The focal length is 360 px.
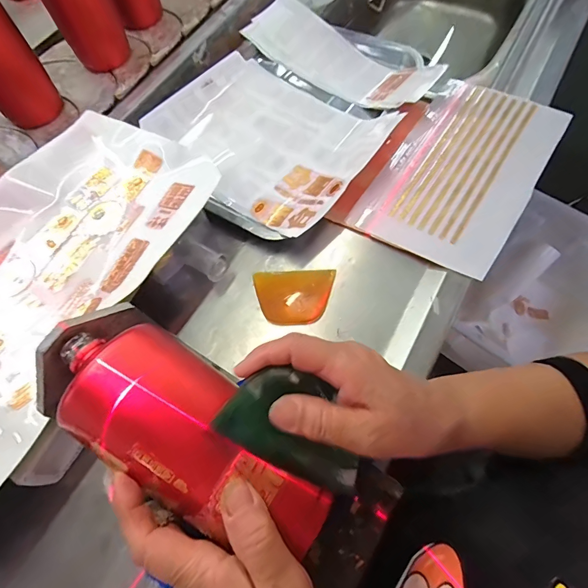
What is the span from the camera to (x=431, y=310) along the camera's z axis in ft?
1.160

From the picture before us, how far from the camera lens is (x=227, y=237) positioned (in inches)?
16.64

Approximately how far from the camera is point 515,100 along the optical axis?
0.468 metres

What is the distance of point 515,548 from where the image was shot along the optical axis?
19.7 centimetres

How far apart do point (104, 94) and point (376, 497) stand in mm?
602

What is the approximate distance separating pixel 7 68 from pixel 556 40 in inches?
29.11

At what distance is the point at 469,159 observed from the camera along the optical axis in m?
0.440

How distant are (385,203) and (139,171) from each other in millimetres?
279

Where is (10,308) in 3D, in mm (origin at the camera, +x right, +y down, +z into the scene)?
(-271, 14, 345)

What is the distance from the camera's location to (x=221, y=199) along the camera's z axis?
443 mm

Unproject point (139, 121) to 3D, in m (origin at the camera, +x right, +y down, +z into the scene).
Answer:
(-0.200, -0.224, 0.467)

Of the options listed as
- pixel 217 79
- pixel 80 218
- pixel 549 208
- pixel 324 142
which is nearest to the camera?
pixel 80 218

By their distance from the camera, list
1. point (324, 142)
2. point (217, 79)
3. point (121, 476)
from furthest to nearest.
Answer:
point (217, 79), point (324, 142), point (121, 476)

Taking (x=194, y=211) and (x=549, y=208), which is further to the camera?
(x=549, y=208)

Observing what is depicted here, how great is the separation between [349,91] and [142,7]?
1.166 feet

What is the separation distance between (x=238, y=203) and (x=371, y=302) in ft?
0.659

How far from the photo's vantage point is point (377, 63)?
0.510 meters

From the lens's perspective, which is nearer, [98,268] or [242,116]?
[98,268]

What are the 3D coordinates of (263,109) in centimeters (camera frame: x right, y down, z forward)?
(-4.3, -25.6, 50.2)

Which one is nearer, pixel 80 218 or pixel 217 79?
pixel 80 218

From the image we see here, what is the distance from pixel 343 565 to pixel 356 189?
1.175ft

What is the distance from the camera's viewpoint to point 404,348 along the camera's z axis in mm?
342

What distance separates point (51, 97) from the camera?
0.494m
